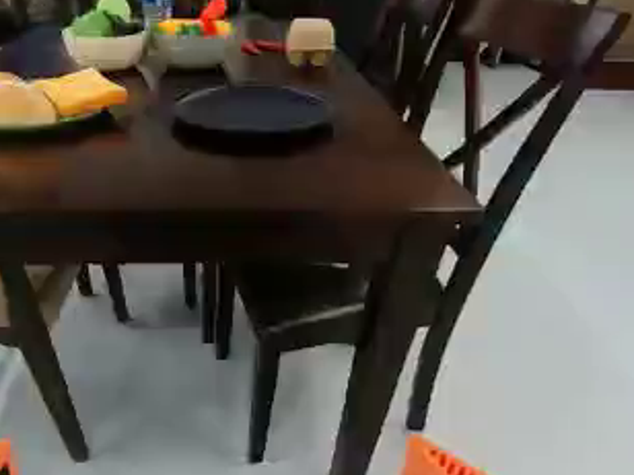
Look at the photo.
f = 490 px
Question: am i right that point [328, 432] is further from camera than point [587, 299]
(yes/no)
Answer: No.

Question: Report the depth value at point [243, 114]. Answer in inches. Roughly is fine.
Answer: 32

Question: Looking at this photo, what's the depth of point [182, 70]? Answer in inches. Roughly is fine.
Answer: 42

Question: Tell me which of point [624, 124] and point [517, 299] is more distant from the lens.
Answer: point [624, 124]

Question: Camera-to-point [190, 459] range? Answer in inches. Roughly is fine.
Answer: 40

Question: Estimate how far point [190, 459] lies from point [182, 70] in the physical scene. Answer in inches. Roughly is fine.
Answer: 33

